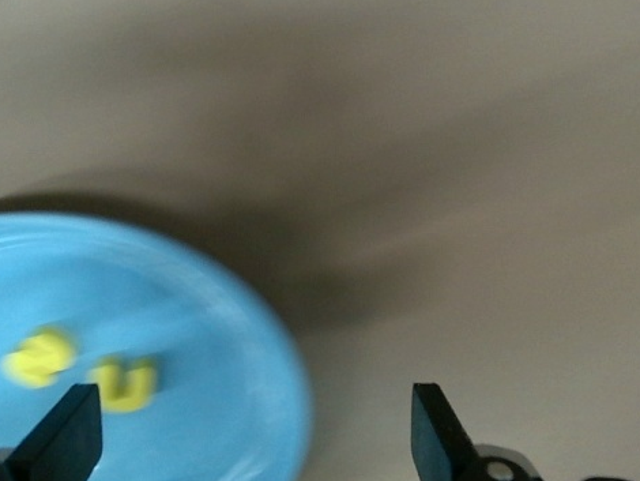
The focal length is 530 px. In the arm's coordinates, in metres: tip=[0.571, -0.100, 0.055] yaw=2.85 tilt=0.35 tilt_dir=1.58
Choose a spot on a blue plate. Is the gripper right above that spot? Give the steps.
Blue plate: pixel (232, 312)
Going straight down, the gripper lands at: (252, 315)
Error right in the picture ≈ -0.009 m
Error up in the picture ≈ -0.003 m
Picture right, in the arm's axes = (cos(yaw), sin(yaw)) = (cos(2.85), sin(2.85)) = (-0.958, 0.287)
Picture up, in the arm's axes = (-sin(yaw), cos(yaw)) = (-0.287, -0.958)
Move = error right · picture right + error up · picture up = -0.009 · (-0.958, 0.287) + (-0.003) · (-0.287, -0.958) = (0.009, 0.000) m
New position = tip + move = (0.571, -0.100) + (0.009, 0.000) = (0.580, -0.100) m
Distance to move = √(0.009² + 0.000²) = 0.009 m
Lined up (within 0.02 m)? 0.009 < 0.02, so yes
